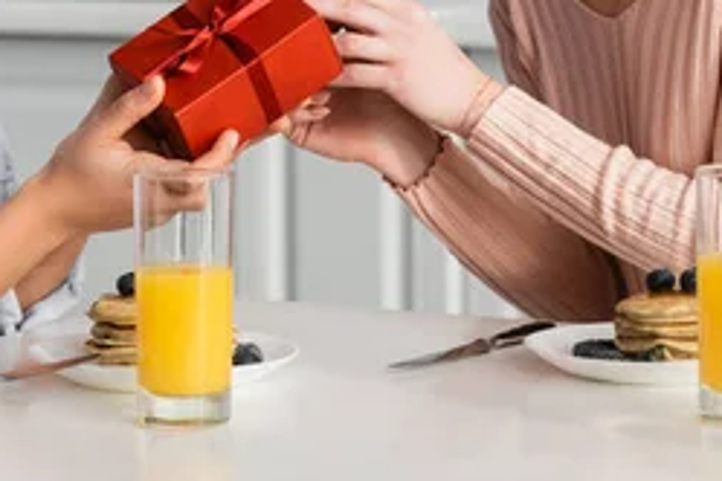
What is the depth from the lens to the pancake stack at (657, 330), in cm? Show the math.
Edges: (614, 324), (699, 324)
True span parallel to the image plane ≈ 5.3 cm
Apparent span = 699 − 614 = 85 px
Focal length ≈ 3820 px
Distance from the camera = focal length × true span / apparent span = 3820 × 5.3 / 85 = 238.2 cm
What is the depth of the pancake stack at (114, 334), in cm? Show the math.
Edges: (111, 294), (111, 365)
True span parallel to the image plane ≈ 4.4 cm
Apparent span = 365 − 294 = 71 px
Distance from the camera = focal length × true span / apparent span = 3820 × 4.4 / 71 = 236.7 cm
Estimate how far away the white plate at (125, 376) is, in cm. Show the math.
Edges: (25, 348), (294, 360)
True span parallel to the image plane ≈ 16.9 cm
Apparent span = √((294 − 25)² + (360 − 348)²) = 269 px
Distance from the camera = focal length × true span / apparent span = 3820 × 16.9 / 269 = 240.0 cm
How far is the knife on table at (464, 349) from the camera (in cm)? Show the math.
Edges: (398, 369), (553, 322)
True span parallel to the image plane ≈ 10.4 cm
Apparent span = √((553 − 398)² + (369 − 322)²) = 162 px
Distance from the camera = focal length × true span / apparent span = 3820 × 10.4 / 162 = 245.2 cm
